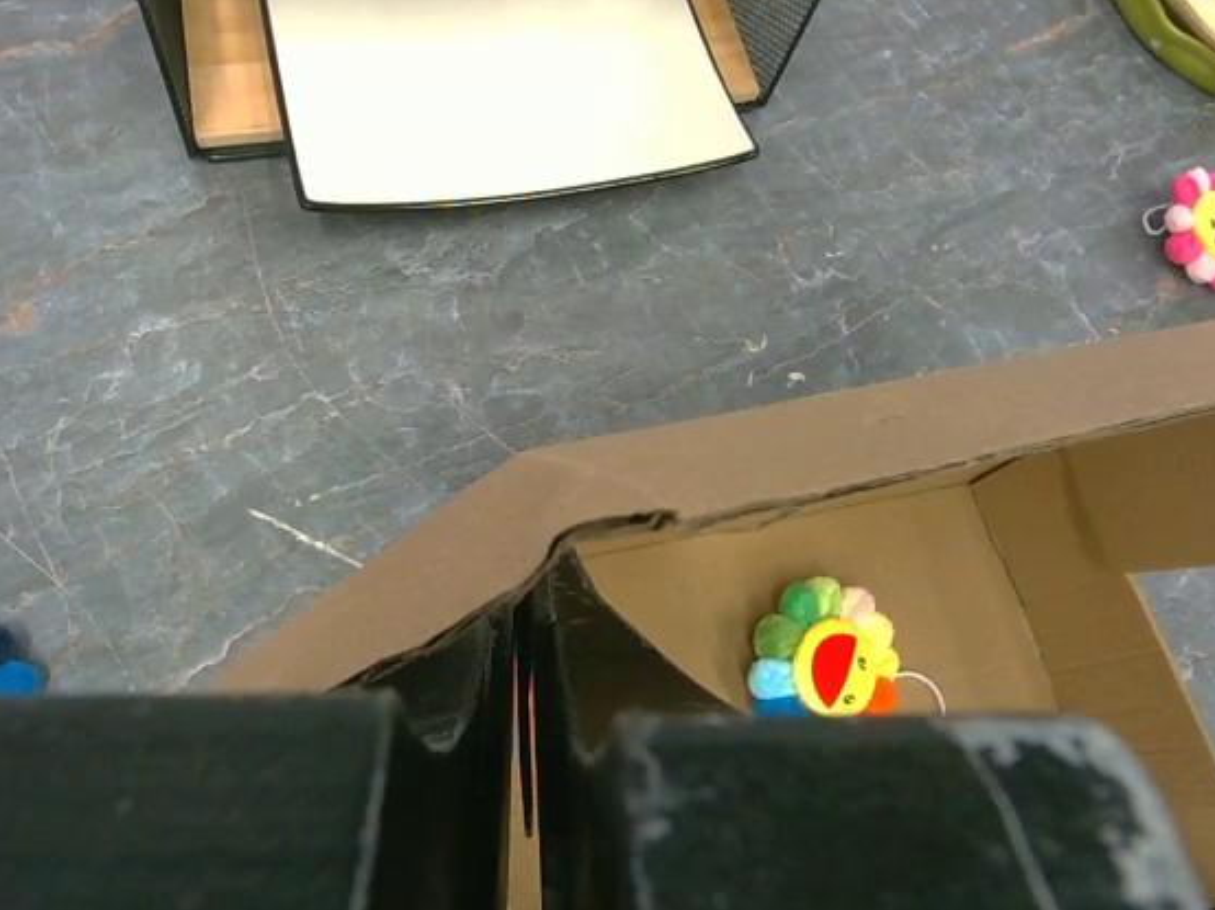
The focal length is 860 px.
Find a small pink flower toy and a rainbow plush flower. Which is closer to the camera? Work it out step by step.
Small pink flower toy: at (1194, 218), depth ≈ 45.3 cm
Rainbow plush flower: at (827, 661), depth ≈ 33.6 cm
Comparison: 33.6 < 45.3
Answer: rainbow plush flower
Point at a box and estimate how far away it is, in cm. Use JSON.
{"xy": [998, 496], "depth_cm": 37.7}
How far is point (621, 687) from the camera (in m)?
0.08
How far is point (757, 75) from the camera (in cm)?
45.6
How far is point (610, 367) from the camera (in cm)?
39.7
